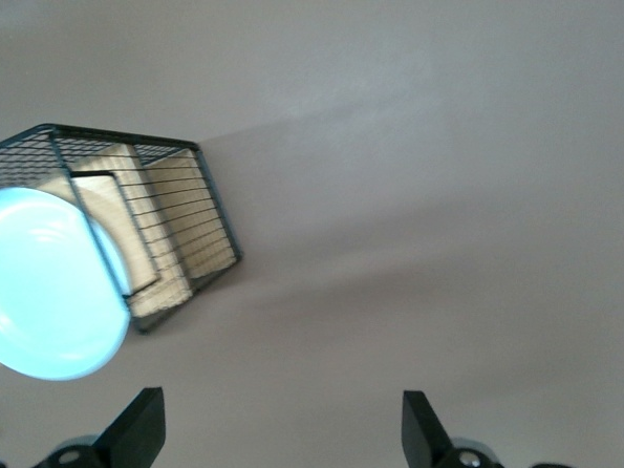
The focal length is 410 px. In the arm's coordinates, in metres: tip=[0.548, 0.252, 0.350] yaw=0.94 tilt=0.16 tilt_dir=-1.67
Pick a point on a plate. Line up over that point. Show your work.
Plate: at (51, 310)
Where the gripper would land: (342, 244)
Offset right in the image ≈ -0.256 m
Offset up in the image ≈ -0.030 m
Image right, in the arm's axes = (cos(yaw), sin(yaw)) = (cos(0.94), sin(0.94)) = (0.590, 0.808)
Image up, in the arm's axes = (-sin(yaw), cos(yaw)) = (-0.808, 0.590)
Move = offset right × image right + offset up × image up = -0.256 × (0.590, 0.808) + (-0.030) × (-0.808, 0.590) = (-0.127, -0.225) m
New position = tip + move = (0.548, 0.252) + (-0.127, -0.225) = (0.421, 0.027) m
Distance to move = √((-0.127)² + (-0.225)²) = 0.258 m
Lined up already (within 0.02 m)? 0.258 ≥ 0.02, so no
